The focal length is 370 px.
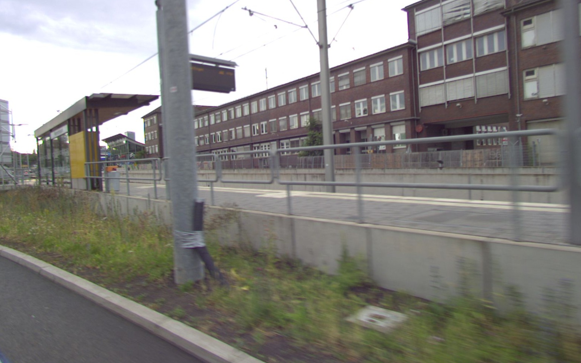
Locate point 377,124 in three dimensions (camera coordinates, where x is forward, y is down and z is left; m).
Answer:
(43.84, -6.60, -10.22)

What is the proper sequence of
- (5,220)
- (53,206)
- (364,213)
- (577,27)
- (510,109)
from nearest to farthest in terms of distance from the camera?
(577,27), (364,213), (5,220), (53,206), (510,109)

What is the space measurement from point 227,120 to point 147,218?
6645 centimetres

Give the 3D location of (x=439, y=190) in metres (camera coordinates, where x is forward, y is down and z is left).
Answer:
(14.93, 0.35, -5.92)

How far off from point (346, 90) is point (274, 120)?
16.2 meters

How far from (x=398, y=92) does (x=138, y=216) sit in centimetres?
3923

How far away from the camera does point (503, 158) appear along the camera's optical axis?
96.4 feet

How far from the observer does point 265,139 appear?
62.6 meters

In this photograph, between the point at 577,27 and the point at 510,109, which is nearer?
the point at 577,27

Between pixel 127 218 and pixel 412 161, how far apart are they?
3334 centimetres

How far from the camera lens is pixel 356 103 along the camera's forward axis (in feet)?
154

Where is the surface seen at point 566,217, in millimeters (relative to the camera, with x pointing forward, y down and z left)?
(4014, 374, -2934)

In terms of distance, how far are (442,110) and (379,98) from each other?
7666 millimetres

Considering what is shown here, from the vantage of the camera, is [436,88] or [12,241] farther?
[436,88]

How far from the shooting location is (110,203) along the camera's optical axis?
33.6 feet

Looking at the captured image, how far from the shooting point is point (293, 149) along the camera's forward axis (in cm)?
494

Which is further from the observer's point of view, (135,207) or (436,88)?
(436,88)

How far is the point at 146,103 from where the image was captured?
14027 millimetres

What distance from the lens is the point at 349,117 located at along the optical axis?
1887 inches

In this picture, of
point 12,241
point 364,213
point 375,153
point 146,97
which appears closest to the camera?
point 364,213

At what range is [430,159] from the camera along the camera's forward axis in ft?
118

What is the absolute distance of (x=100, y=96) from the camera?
38.8 feet

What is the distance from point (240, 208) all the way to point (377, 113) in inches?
1627
